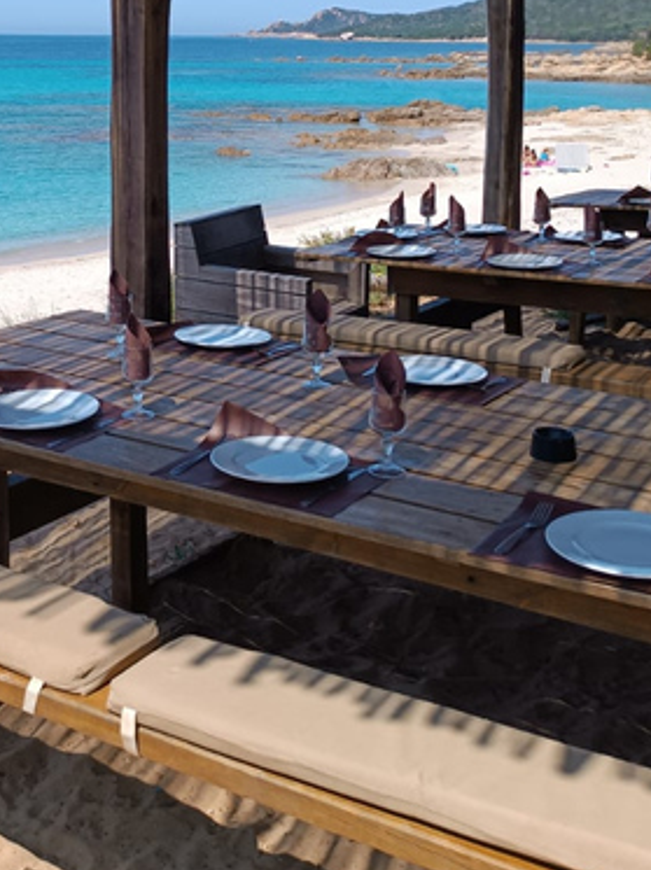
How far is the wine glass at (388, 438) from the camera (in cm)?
204.5
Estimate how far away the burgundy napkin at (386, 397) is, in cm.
202.3
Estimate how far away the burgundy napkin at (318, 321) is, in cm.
259.2
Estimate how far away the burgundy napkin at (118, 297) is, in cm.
297.1
